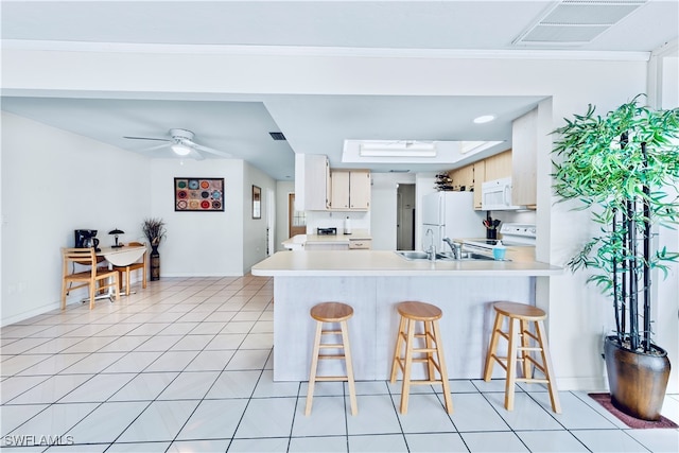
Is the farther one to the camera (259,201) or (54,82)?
(259,201)

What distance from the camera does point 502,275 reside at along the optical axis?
183 centimetres

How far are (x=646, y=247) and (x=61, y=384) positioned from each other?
12.7 ft

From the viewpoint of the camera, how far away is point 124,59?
5.82 feet

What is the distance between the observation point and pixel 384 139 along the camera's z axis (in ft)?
9.45

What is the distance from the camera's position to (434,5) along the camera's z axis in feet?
4.59

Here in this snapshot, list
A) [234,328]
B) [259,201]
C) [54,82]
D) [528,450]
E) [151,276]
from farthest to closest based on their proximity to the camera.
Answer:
[259,201] → [151,276] → [234,328] → [54,82] → [528,450]

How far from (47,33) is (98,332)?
2.57m

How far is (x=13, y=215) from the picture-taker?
9.89ft

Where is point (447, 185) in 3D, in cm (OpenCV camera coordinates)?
(198, -76, 505)

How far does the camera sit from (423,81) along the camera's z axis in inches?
71.5

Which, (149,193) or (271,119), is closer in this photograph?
(271,119)

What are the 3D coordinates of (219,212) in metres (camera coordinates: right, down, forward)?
(-2.32, -0.27, 5.29)

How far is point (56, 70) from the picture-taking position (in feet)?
5.76

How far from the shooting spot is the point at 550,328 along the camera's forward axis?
1899mm

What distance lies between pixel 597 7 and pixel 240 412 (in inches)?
117

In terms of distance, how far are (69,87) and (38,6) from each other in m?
0.46

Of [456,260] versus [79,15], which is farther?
[456,260]

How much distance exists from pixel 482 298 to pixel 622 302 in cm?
78

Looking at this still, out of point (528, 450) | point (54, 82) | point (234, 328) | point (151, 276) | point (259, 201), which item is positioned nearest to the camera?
point (528, 450)

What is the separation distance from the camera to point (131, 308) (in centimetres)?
347

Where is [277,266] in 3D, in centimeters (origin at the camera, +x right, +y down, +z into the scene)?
(-42, 27, 187)

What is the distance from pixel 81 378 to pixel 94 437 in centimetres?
76
